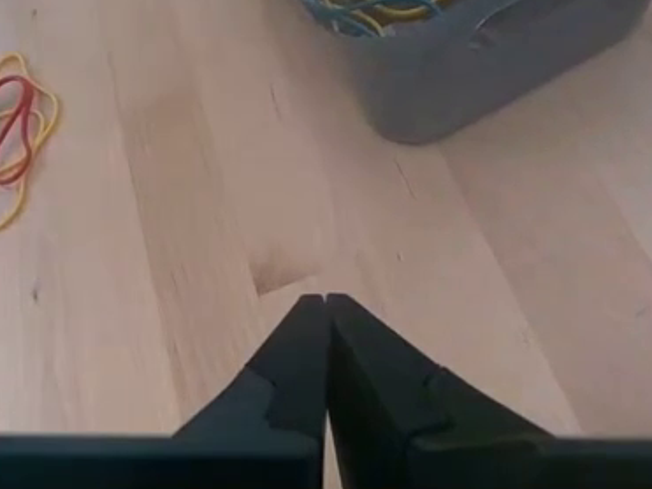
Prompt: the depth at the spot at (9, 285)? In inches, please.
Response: Around 10.9 in.

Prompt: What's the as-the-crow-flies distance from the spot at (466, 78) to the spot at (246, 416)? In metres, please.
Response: Looks like 0.181 m.

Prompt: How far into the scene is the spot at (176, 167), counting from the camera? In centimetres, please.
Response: Roughly 27.9 cm from the viewpoint.

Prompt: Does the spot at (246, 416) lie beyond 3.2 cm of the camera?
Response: yep

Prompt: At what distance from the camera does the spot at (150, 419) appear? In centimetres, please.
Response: 23.5 cm from the camera.

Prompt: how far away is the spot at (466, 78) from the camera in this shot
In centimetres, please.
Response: Maybe 21.4 cm.

